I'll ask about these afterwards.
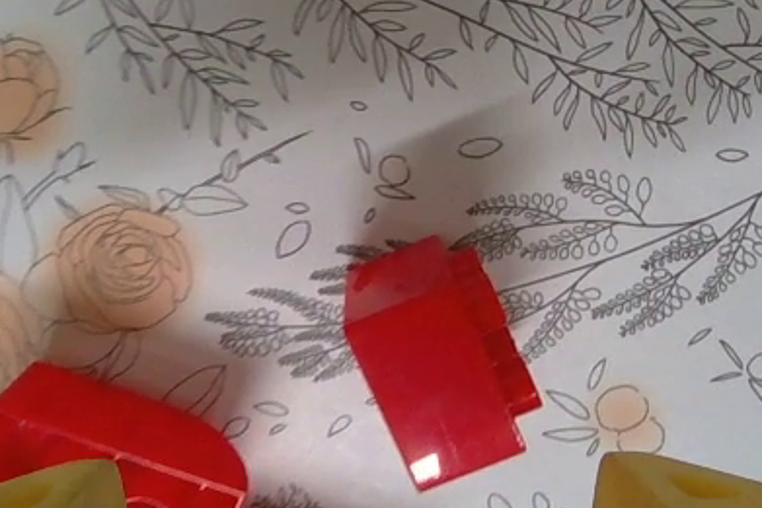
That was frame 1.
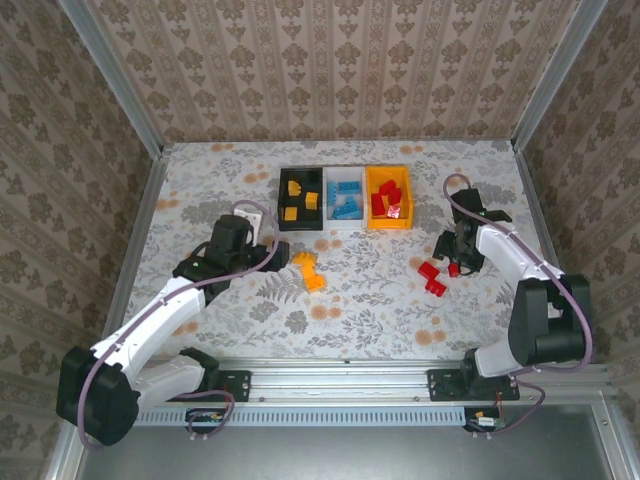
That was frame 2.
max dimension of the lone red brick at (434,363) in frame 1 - 4 centimeters.
